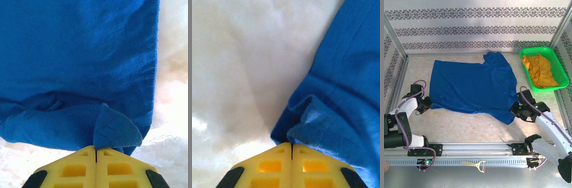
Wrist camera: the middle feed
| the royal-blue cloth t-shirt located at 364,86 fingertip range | 6.9 cm |
